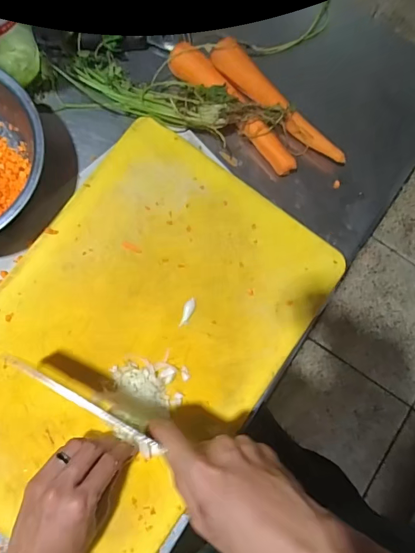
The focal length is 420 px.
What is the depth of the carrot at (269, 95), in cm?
49.5
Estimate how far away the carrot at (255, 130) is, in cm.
49.0
